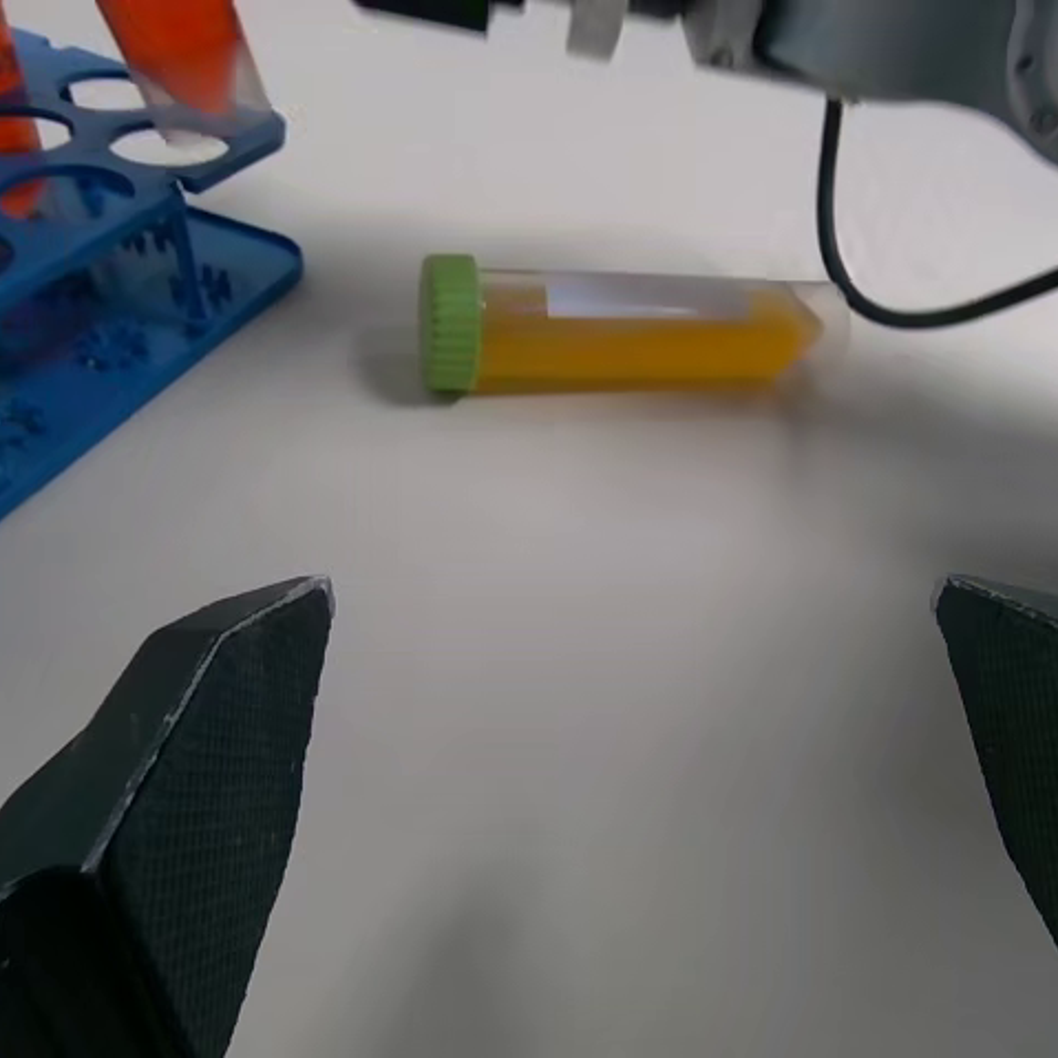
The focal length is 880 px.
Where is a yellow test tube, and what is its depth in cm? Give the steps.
Position in the image: (621, 334)
Endpoints: (626, 272), (626, 389)
Size in pixels = 389 - 272 = 117 px
True size ≈ 3.2 cm
Distance = focal length × true size / size in pixels = 880 × 3.2 / 117 = 24.1 cm
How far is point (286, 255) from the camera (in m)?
0.26
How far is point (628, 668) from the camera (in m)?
0.18
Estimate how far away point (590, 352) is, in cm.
23.0
